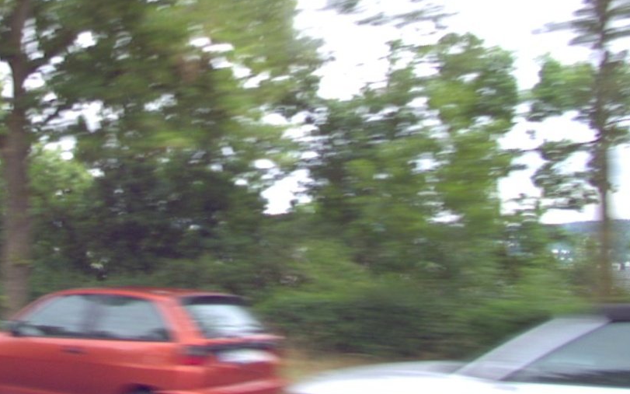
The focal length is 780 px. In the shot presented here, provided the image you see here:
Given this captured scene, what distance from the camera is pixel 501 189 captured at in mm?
12961

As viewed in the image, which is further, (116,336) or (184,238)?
(184,238)

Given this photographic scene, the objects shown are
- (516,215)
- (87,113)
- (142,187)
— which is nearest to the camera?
(87,113)

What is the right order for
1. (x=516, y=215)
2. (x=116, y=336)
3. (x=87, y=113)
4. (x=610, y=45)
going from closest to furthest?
(x=116, y=336) < (x=610, y=45) < (x=87, y=113) < (x=516, y=215)

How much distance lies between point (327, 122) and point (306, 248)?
2.90 metres

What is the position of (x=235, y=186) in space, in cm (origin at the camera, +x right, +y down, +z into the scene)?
(-166, -23, 1637)

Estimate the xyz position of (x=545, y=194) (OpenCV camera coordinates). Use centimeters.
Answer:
(476, 0, 1819)

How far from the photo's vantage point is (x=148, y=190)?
16.4 metres

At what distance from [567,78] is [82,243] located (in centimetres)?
1121

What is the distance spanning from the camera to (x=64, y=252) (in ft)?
53.4

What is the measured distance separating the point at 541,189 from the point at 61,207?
33.8 ft

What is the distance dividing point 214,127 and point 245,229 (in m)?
6.67

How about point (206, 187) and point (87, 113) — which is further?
point (206, 187)

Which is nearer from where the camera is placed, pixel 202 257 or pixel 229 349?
pixel 229 349

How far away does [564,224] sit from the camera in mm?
19066

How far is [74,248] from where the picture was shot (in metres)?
16.4

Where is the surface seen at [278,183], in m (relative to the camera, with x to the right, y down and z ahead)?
(-0.84, -0.30, 17.74)

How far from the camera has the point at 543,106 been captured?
20.6 m

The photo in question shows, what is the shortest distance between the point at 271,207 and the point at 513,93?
551 centimetres

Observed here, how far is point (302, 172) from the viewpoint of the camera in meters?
17.6

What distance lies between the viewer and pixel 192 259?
55.9 ft

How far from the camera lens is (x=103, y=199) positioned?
634 inches

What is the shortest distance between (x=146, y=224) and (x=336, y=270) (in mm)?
4517
